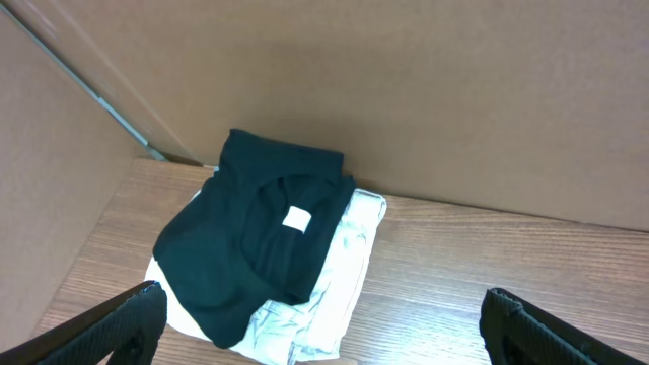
> Need the black garment at x=237, y=260's length. Answer in centimeters. Answer in JSON.
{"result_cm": 26.0}
> I need the width of the black garment at x=237, y=260. Answer in centimeters. Answer in JSON.
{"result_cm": 18.1}
